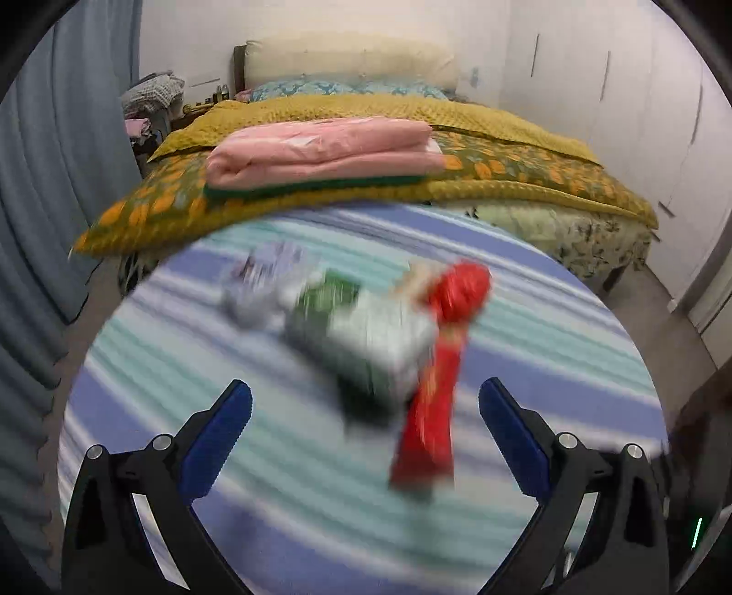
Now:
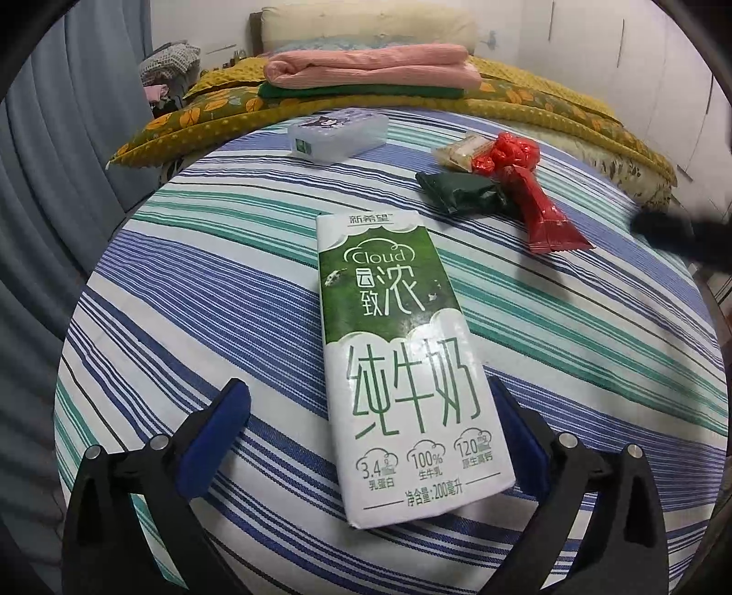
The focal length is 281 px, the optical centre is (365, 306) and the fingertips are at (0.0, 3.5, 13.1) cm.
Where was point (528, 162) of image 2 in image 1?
[472, 312]
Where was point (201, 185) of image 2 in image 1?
[144, 330]
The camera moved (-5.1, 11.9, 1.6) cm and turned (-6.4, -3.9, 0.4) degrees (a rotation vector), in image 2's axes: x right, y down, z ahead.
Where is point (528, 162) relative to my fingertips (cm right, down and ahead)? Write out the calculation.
In image 1: (472, 312)
Lens distortion: too large to triangulate
Depth ≈ 21.7 cm
Right of the camera ≈ 16.3 cm
Down from the camera ≈ -14.3 cm
Offset = (right, down, depth) - fingertips = (16.3, -14.3, 21.7) - (0.0, 3.5, 13.1) = (16.3, -17.8, 8.6) cm
Between the fingers? no
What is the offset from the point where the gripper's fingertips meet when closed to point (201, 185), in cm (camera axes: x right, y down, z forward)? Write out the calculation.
In image 1: (144, 330)
Lens distortion: too large to triangulate
Depth ≈ 22.5 cm
Right of the camera ≈ -16.2 cm
Down from the camera ≈ -12.0 cm
Offset = (right, down, depth) - fingertips = (-16.2, -12.0, 22.5) - (0.0, 3.5, 13.1) = (-16.2, -15.5, 9.4) cm
Between the fingers? no
